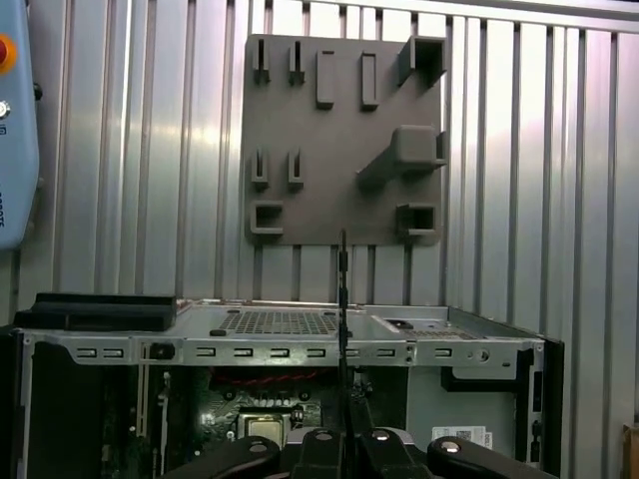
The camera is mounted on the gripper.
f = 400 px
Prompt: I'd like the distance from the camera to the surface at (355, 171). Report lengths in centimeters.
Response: 41.4 centimeters.

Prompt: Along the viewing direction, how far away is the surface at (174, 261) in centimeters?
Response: 40.0 centimeters.

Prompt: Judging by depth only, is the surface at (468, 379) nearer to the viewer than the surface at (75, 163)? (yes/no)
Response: Yes.

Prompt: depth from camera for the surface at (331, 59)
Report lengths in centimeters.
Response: 40.4 centimeters.

